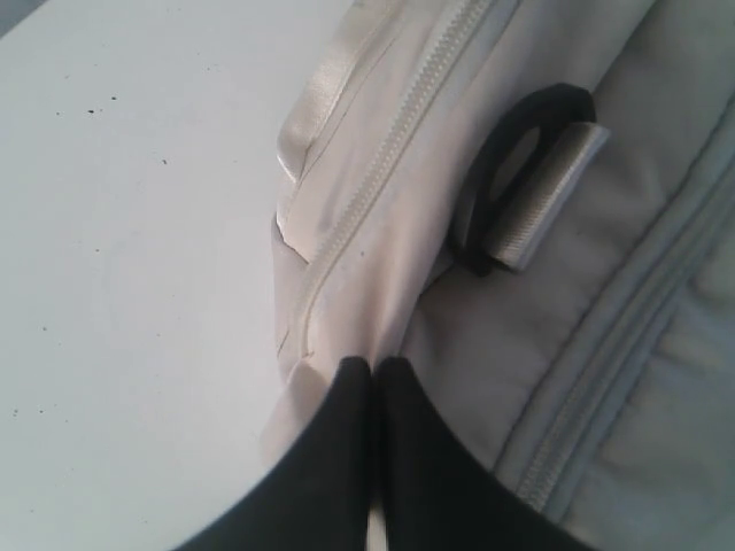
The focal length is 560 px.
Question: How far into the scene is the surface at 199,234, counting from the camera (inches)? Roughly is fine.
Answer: 14

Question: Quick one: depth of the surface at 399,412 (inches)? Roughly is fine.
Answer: 4

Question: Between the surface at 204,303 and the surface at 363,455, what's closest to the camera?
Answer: surface at 363,455

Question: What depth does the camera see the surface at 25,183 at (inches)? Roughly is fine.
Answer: 15

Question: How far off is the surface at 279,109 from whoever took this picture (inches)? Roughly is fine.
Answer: 14

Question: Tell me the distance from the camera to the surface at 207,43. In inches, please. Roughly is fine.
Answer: 14

